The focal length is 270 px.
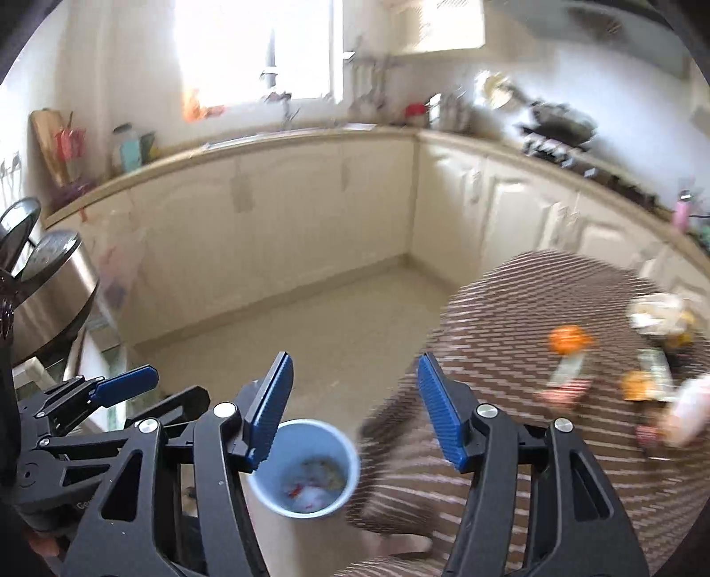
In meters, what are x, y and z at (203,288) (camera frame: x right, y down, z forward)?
(-0.641, -0.002, 1.039)

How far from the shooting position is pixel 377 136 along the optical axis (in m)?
1.087

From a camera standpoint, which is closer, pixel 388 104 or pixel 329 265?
pixel 329 265

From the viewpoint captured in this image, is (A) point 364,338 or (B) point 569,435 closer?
(B) point 569,435

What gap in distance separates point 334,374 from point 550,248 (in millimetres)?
943

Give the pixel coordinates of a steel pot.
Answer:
[49,288]

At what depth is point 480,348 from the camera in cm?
20.4

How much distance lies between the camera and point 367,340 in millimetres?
1150

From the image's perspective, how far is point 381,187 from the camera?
124.3 cm

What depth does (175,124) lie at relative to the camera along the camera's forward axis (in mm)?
1007

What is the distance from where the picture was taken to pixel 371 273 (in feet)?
4.948

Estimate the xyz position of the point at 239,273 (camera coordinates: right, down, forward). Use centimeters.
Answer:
(-49.0, -6.7, 110.0)

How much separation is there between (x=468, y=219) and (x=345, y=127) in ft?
2.637

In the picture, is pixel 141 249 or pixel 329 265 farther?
pixel 329 265

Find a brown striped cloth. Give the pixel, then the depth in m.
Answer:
[510, 337], 0.210 m

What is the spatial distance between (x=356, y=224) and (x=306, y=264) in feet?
0.995

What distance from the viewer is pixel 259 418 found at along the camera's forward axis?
0.251 ft

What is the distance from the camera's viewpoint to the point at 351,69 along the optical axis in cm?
130.7

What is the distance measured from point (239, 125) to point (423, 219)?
3.697ft
